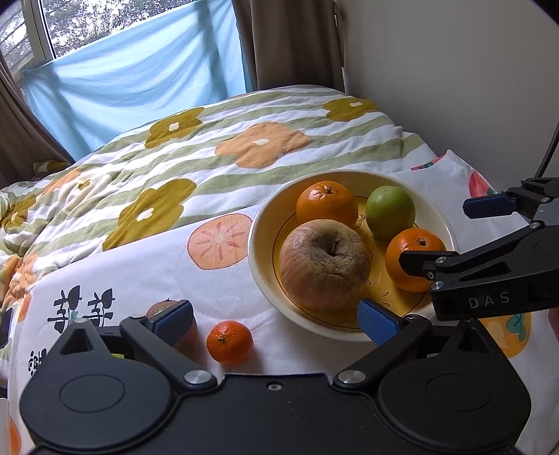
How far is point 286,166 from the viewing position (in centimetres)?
68.1

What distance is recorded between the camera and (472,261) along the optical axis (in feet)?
0.343

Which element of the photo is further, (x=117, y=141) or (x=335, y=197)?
(x=117, y=141)

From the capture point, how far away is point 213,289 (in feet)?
0.817

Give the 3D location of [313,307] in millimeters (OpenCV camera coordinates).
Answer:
(27, 46, 179)

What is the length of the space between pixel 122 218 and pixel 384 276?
697 mm

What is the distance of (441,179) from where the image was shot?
30.8cm

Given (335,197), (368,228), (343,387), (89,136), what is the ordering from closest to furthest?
1. (343,387)
2. (335,197)
3. (368,228)
4. (89,136)

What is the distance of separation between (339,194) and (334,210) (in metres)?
0.016

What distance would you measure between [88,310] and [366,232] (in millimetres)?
334

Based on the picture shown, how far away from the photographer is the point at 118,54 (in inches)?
36.55

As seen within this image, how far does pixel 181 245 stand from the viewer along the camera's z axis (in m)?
0.293

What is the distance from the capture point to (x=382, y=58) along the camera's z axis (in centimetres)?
83.5

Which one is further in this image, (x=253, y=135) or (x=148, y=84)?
(x=148, y=84)

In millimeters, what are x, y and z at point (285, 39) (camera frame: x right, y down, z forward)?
(55, -1023, 1018)

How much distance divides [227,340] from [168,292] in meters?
0.105

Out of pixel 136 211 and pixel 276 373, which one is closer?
pixel 276 373

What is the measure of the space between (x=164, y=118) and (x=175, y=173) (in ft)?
1.812

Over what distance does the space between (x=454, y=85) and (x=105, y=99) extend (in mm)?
1635

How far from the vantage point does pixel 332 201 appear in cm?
23.0

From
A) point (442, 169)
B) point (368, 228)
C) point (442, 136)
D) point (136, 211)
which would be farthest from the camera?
point (442, 136)

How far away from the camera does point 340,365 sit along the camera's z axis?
7.31 inches

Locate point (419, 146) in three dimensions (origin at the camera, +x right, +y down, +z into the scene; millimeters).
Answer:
(407, -269, 613)
